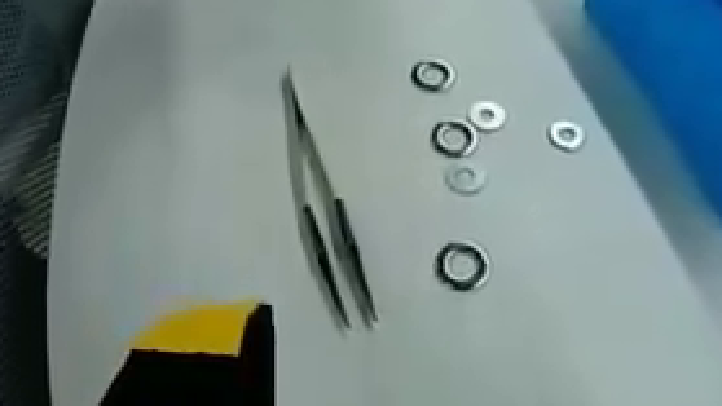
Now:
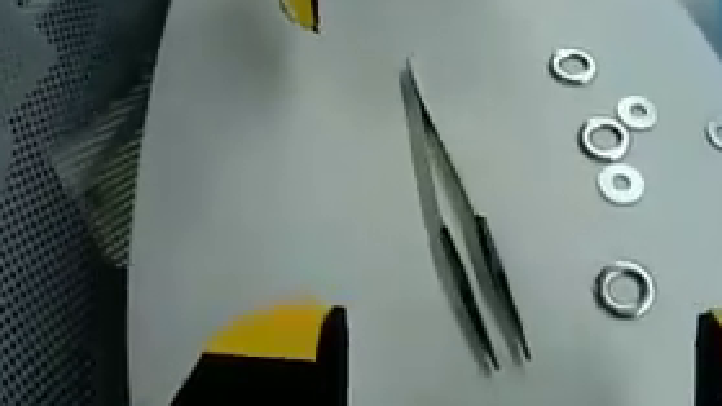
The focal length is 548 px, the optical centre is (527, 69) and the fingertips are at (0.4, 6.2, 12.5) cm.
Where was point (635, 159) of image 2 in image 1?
[481, 155]
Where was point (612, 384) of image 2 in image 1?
[450, 347]
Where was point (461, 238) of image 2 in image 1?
[322, 217]
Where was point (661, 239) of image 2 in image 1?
[499, 223]
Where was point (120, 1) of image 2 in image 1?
[46, 9]
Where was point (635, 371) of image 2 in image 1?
[471, 336]
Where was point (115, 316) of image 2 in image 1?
[34, 308]
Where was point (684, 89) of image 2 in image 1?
[533, 95]
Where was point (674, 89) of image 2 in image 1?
[523, 95]
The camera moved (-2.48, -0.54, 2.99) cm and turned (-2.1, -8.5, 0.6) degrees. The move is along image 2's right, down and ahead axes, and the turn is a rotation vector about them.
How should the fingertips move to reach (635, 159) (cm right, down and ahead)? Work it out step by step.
Same point in image 1: (481, 155)
Lens distortion: small
Without the rotation = (481, 155) rotated by (2.1, 8.5, -0.6) degrees = (563, 134)
Shift in x = 563 - 635 = -72 px
Pixels from centre = 563 - 527 = 36 px
Depth = (focal length × move right - pixels from centre × move ahead) / shift = (548 × (-2.48) - 36 × 2.99) / (-72) = (-1359.04 - 107.64) / (-72) = -1466.68 / (-72) = 20.4 cm
Right of the camera = (x - centre x) × depth / focal length = (635 - 527) × 20.4 / 548 = 4.0 cm
Down from the camera = (y - centre y) × depth / focal length = (159 - 69) × 20.4 / 548 = 3.4 cm
Offset = (right, down, depth) - fingertips = (4.0, 3.4, 20.4) - (0.4, 6.2, 12.5) = (3.6, -2.8, 7.9) cm
Would the fingertips close on that exact spot? no
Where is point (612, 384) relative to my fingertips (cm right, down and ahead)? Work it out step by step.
Same point in image 1: (450, 347)
Lens distortion: too large to triangulate
Depth by eye ≈ 14.0 cm
Right of the camera ≈ 2.5 cm
Down from the camera ≈ 9.2 cm
Offset = (right, down, depth) - fingertips = (2.5, 9.2, 14.0) - (0.4, 6.2, 12.5) = (2.1, 3.0, 1.5) cm
Would the fingertips close on that exact spot? no
